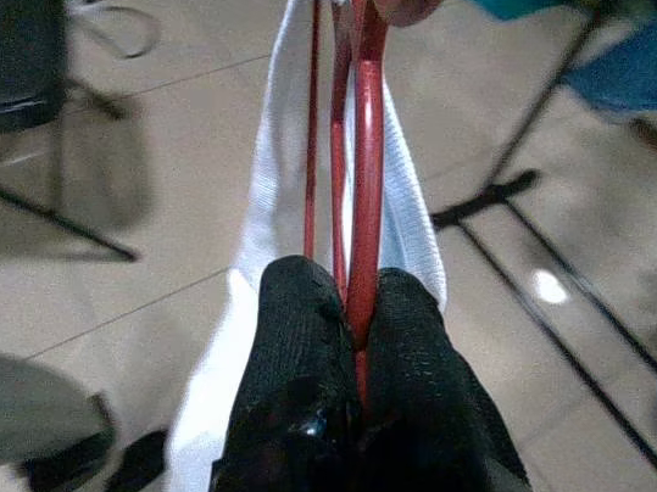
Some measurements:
Q1. From the camera, how far is the spot at [304, 174]? Roughly is fine. Reply in plain English.
A1. I'd estimate 16 cm.

Q2. From the camera, how far is the spot at [524, 269]? Roughly is fine. Reply in plain English.
A2. I'd estimate 104 cm.

Q3. From the camera, how far is the spot at [59, 470]? Roughly is fine. Reply in plain English.
A3. I'd estimate 44 cm.

Q4. From the camera, how far is the spot at [78, 258]? Roughly is fine. Reply in plain English.
A4. I'd estimate 96 cm.

Q5. From the camera, how far is the spot at [88, 354]? Roughly is fine. Reply in plain English.
A5. I'd estimate 86 cm.

Q6. From the camera, how far is the spot at [276, 96]? Roughly is fine. Reply in plain English.
A6. I'd estimate 14 cm.

Q7. Tell me the distance between the camera and the spot at [278, 342]. Roughly is fine. Reply in plain English.
A7. About 7 cm.

